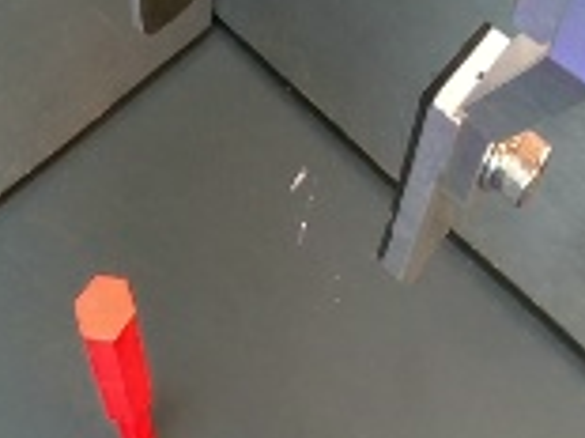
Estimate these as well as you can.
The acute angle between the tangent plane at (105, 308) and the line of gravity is 88 degrees.
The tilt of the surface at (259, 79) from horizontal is 0 degrees.
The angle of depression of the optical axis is 51 degrees.
